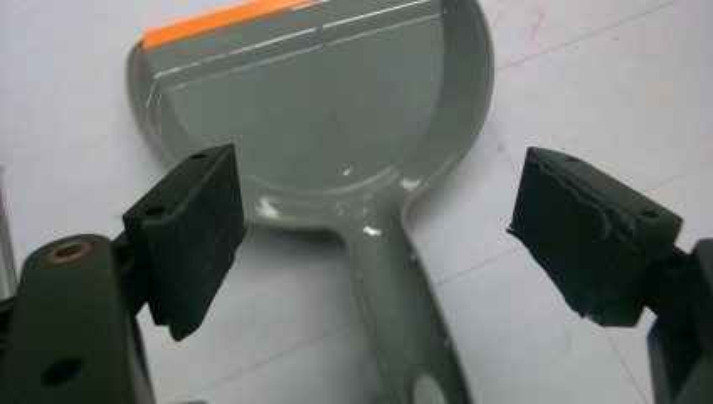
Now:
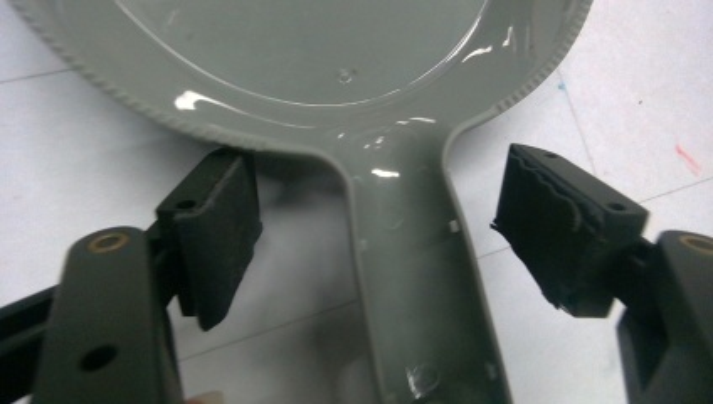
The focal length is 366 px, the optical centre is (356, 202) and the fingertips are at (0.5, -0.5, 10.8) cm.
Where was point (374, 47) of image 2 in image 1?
[364, 144]
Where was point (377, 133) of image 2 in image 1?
[363, 205]
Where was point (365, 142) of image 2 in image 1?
[357, 212]
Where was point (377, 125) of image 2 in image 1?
[363, 200]
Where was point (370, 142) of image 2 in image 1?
[360, 212]
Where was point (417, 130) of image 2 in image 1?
[387, 200]
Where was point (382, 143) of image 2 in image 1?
[367, 212]
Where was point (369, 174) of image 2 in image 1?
[361, 233]
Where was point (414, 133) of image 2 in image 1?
[385, 202]
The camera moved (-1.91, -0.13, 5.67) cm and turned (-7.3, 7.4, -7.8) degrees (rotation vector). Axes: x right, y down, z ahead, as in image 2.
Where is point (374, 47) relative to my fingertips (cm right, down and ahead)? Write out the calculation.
Match in image 1: (364, 144)
Lens distortion: small
Corrected for the turn = (364, 144) rotated by (7.3, -7.4, 7.8) degrees = (328, 93)
Disparity in x = 328 - 374 = -46 px
Pixels from centre = 328 - 356 = -28 px
Depth = (focal length * move right - pixels from centre * move ahead) / disparity = (366 * (-1.91) - (-28) * 5.67) / (-46) = (-699.06 - (-158.76)) / (-46) = -540.3 / (-46) = 11.7 cm
Right of the camera = (x - centre x) * depth / focal length = (374 - 356) * 11.7 / 366 = 0.6 cm
Down from the camera = (y - centre y) * depth / focal length = (47 - 202) * 11.7 / 366 = -5.0 cm
Offset = (right, down, depth) - fingertips = (0.6, -5.0, 11.7) - (0.5, -0.5, 10.8) = (0.1, -4.5, 0.9) cm
Would the fingertips close on that exact spot? no
